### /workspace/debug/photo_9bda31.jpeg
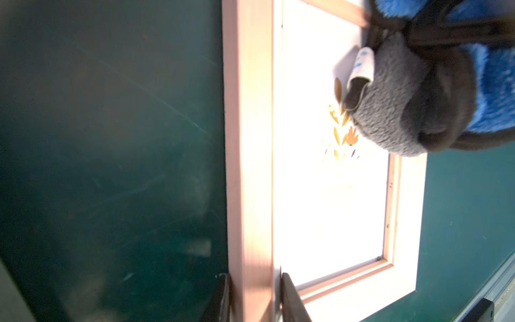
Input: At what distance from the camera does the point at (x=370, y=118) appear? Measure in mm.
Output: 105 millimetres
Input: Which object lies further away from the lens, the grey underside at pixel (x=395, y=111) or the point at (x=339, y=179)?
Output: the point at (x=339, y=179)
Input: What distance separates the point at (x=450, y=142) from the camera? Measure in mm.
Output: 90 millimetres
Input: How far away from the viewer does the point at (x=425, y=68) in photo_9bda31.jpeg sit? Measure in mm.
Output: 94 millimetres
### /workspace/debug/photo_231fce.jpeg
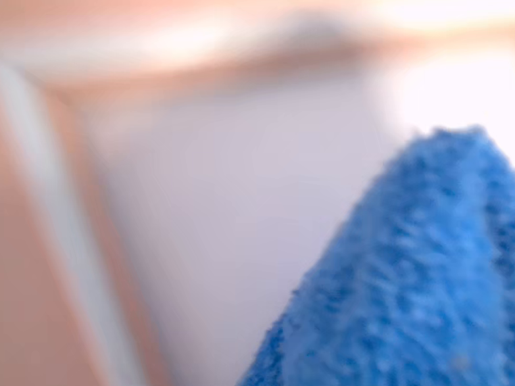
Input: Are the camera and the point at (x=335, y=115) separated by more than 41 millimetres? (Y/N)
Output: Y
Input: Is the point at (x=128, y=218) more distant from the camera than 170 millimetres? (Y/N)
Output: N
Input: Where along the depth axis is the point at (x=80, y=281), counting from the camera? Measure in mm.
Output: 83 millimetres
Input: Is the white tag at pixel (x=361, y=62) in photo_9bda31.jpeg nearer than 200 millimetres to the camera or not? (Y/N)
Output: Y
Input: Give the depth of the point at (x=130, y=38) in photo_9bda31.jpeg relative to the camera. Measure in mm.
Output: 71 millimetres
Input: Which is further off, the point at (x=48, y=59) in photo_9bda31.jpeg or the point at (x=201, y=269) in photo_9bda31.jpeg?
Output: the point at (x=201, y=269) in photo_9bda31.jpeg
